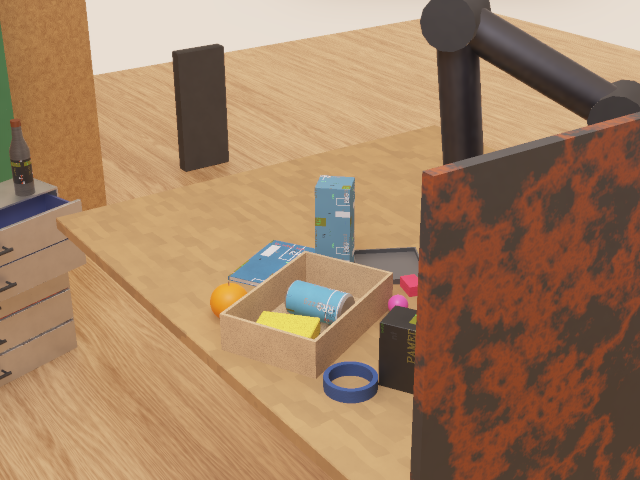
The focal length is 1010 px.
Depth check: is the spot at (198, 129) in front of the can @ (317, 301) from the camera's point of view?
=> No.
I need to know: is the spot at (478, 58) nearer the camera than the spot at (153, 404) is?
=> Yes.
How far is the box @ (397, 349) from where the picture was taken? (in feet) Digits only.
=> 5.6
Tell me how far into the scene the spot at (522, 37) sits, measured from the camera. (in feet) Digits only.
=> 5.4
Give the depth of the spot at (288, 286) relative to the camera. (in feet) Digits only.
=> 6.6
